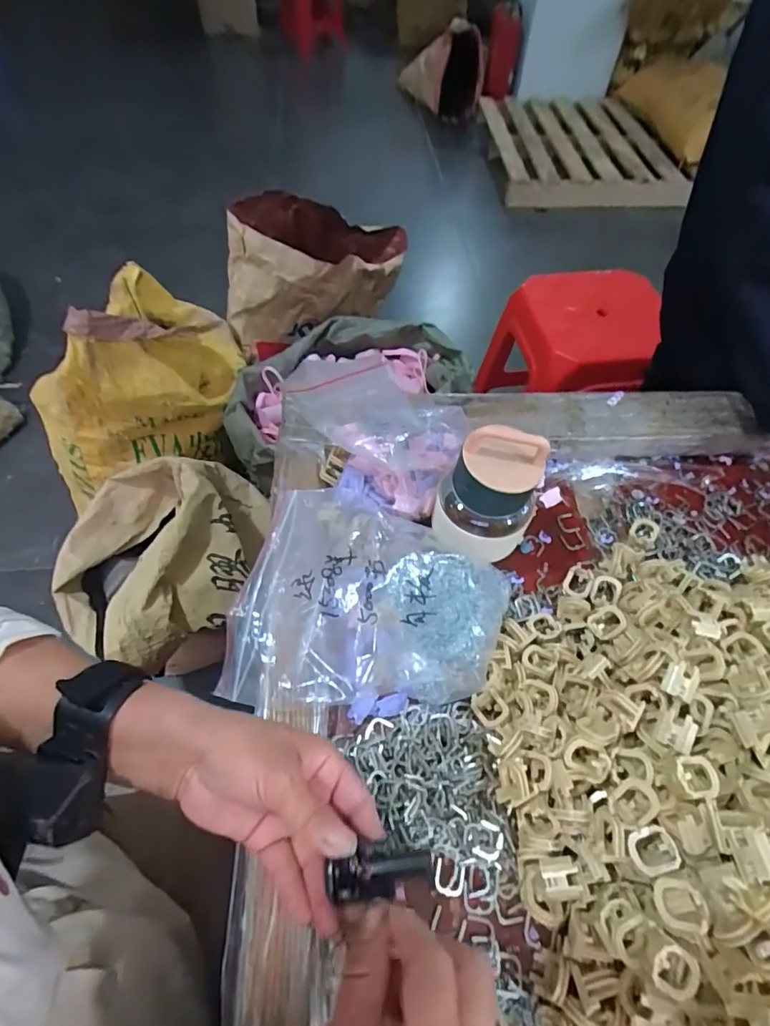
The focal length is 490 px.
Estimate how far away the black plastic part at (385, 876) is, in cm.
25.0
